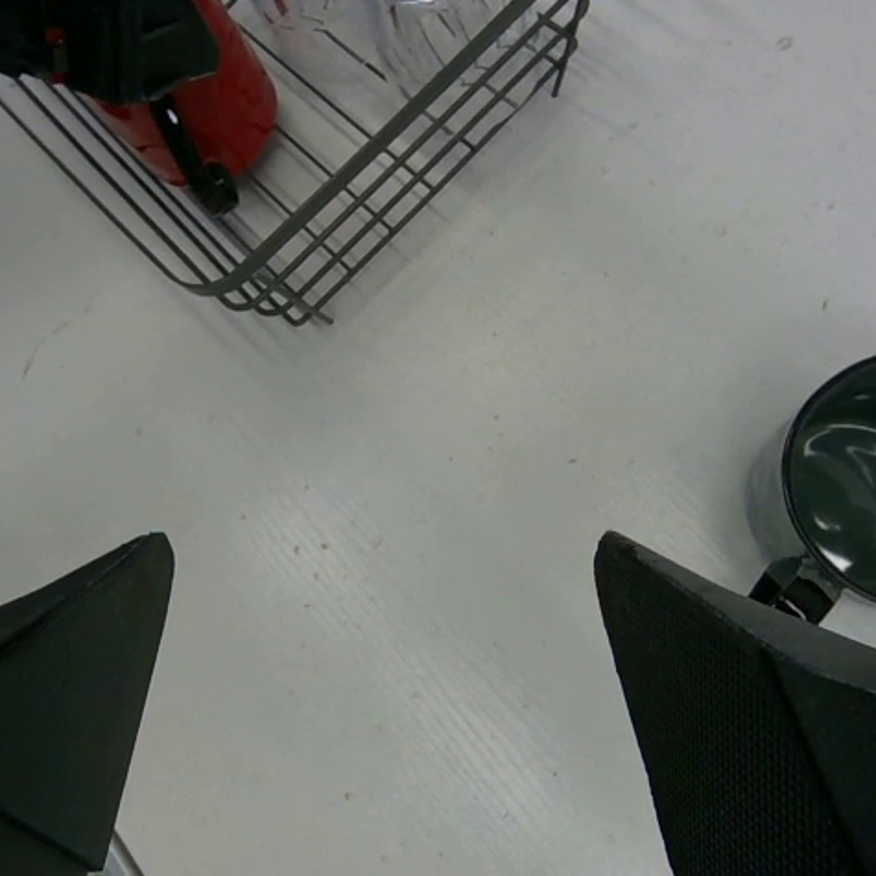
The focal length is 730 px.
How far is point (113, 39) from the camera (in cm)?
27.0
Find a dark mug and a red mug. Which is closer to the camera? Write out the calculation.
Dark mug: at (856, 484), depth ≈ 30.9 cm
Red mug: at (200, 133), depth ≈ 36.6 cm
Comparison: 30.9 < 36.6
Closer: dark mug
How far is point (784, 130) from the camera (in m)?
0.356
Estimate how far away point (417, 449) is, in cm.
37.8
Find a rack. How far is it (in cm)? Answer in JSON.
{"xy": [356, 165], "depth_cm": 28.9}
